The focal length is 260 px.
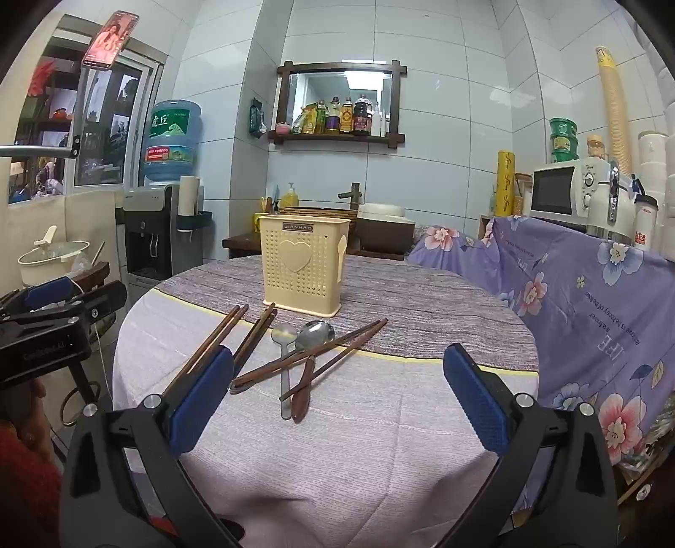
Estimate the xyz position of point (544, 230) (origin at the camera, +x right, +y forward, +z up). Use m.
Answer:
(0.738, 0.702, 0.147)

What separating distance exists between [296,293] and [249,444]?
27.8 centimetres

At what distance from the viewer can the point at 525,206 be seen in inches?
38.53

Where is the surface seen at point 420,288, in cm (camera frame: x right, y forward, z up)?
(19.2, 58.6, -3.9)

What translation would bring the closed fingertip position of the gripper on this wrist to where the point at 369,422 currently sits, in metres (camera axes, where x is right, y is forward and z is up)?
(0.027, 0.074, -0.098)

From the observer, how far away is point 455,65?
1.091m

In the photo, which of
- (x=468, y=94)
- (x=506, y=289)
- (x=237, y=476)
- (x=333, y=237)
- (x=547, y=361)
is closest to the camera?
(x=237, y=476)

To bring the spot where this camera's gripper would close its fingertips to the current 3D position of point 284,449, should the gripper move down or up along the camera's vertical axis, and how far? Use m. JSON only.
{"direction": "down", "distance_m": 0.104}

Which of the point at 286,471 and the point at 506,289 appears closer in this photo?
the point at 286,471

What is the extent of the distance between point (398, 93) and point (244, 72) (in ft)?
2.750

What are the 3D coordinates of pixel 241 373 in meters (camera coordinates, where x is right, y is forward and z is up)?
(-0.107, 0.260, -0.113)

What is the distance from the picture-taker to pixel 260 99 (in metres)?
1.162

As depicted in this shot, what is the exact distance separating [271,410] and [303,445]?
0.169 ft

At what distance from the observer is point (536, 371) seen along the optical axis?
10.24 inches

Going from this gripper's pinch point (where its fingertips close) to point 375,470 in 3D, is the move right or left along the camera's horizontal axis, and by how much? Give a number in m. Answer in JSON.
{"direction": "right", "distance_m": 0.027}

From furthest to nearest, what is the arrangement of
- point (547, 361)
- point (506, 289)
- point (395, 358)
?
point (506, 289) > point (547, 361) > point (395, 358)

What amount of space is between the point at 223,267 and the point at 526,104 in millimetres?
1661

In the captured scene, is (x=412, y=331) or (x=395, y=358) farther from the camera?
(x=412, y=331)

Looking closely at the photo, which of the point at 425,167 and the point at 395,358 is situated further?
the point at 425,167

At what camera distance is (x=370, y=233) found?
980 millimetres

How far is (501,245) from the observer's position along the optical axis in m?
1.033

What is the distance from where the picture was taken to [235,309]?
1.337 ft

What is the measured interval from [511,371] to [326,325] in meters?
0.263

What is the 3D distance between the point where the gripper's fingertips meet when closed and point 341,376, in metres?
0.165

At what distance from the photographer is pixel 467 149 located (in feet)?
4.067

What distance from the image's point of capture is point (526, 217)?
86.3 centimetres

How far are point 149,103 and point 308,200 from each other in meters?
1.115
